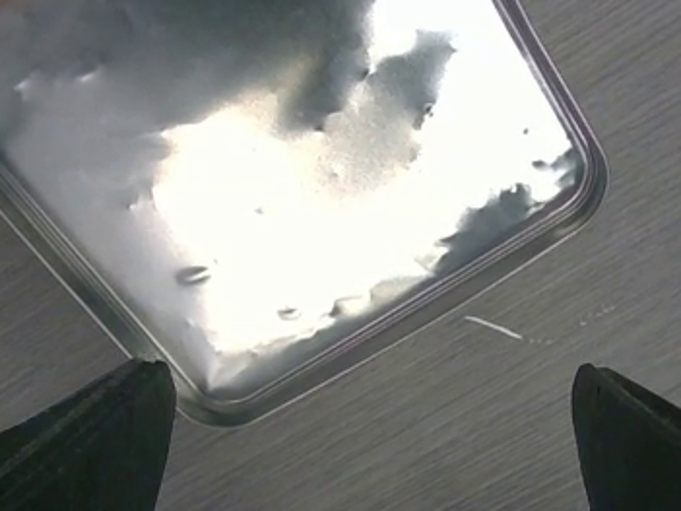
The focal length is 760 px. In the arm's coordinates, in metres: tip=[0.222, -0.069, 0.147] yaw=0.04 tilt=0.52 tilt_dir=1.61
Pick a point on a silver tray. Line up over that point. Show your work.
Silver tray: pixel (249, 103)
Where the gripper would land: (374, 201)
Gap right in the picture ≈ -0.043 m
Gap up in the picture ≈ 0.035 m
Picture right, in the arm's axes = (cos(yaw), sin(yaw)) = (cos(0.04), sin(0.04)) = (0.999, 0.040)
Picture up, in the arm's axes = (-sin(yaw), cos(yaw)) = (-0.040, 0.999)
Move = gap right · picture right + gap up · picture up = -0.043 · (0.999, 0.040) + 0.035 · (-0.040, 0.999) = (-0.044, 0.033) m
Goal = tip + move = (0.222, -0.069) + (-0.044, 0.033) = (0.178, -0.036) m
Distance to move = √((-0.044)² + 0.033²) = 0.055 m
Lined up to begin with (within 0.02 m)? 0.055 ≥ 0.02, so no
